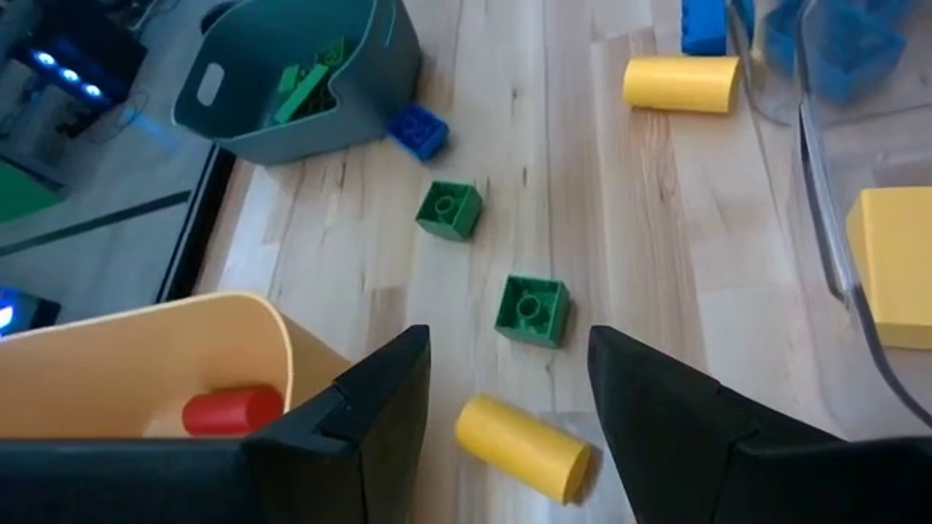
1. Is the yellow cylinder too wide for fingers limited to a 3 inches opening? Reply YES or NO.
NO
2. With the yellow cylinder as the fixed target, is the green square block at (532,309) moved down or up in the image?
down
